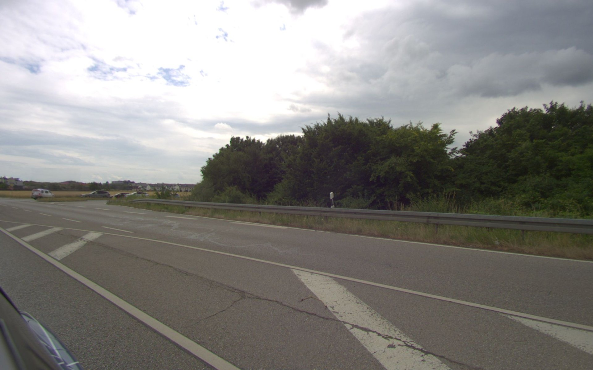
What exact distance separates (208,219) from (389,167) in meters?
10.3

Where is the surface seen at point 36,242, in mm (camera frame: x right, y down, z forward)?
(-7446, 1658, 8993)

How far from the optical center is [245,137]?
45.6 meters

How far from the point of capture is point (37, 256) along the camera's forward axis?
691cm

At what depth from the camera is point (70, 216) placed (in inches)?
751

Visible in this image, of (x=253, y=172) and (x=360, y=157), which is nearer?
(x=360, y=157)

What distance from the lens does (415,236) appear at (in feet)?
28.4

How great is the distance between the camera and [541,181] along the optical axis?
45.0 ft

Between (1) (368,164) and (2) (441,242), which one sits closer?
(2) (441,242)

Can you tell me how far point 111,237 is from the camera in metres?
9.86

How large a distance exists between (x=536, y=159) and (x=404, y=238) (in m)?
11.3

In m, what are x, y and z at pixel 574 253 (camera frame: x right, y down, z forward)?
(5.83, 1.40, 6.36)

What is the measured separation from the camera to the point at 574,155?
48.7ft

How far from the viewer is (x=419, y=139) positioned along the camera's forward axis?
2071cm

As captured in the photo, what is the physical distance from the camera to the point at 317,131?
21.6 m

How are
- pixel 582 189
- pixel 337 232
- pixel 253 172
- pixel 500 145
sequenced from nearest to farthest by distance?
pixel 337 232 < pixel 582 189 < pixel 500 145 < pixel 253 172

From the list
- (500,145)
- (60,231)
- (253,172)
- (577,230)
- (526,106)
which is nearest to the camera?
(577,230)

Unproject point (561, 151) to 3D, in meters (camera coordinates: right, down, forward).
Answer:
(13.48, -1.60, 15.44)

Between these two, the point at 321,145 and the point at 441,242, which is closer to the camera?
the point at 441,242

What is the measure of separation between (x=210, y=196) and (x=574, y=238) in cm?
2060

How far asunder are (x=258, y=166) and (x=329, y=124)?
998cm

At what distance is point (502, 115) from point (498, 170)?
5.96 metres

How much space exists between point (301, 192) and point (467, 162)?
33.1 feet
